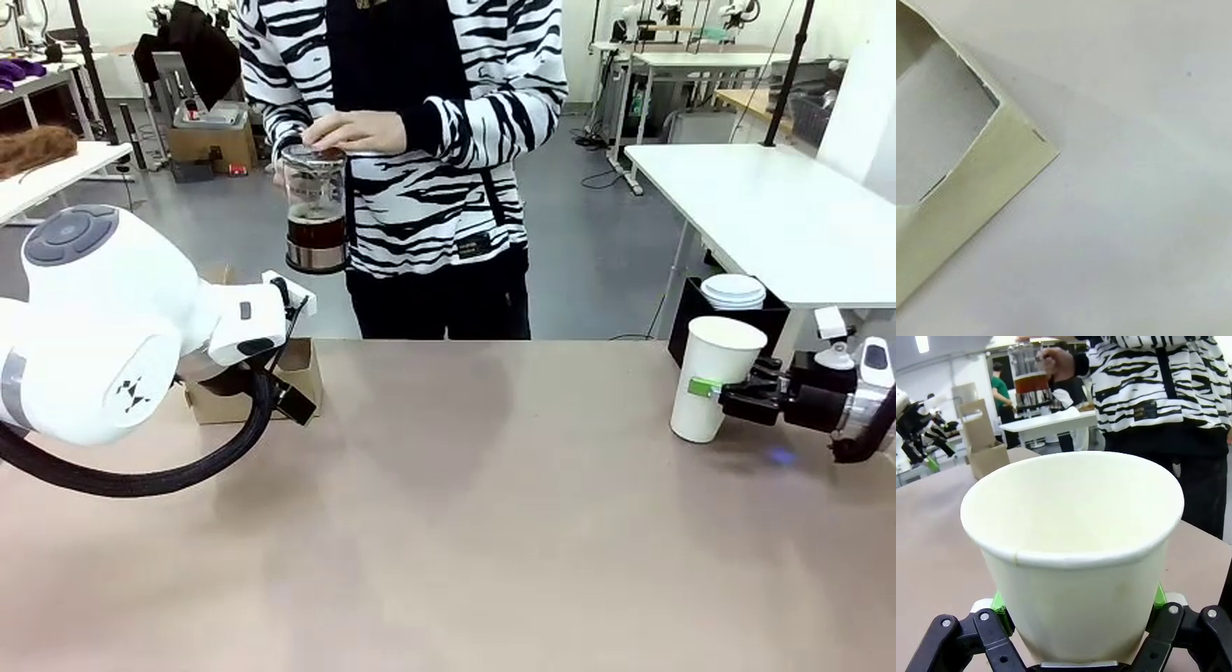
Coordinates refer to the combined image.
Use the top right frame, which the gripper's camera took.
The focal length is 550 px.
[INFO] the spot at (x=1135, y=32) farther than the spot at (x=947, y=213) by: 5.2 centimeters
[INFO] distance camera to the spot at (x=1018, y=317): 23.8 centimeters
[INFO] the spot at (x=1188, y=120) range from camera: 23.9 centimeters
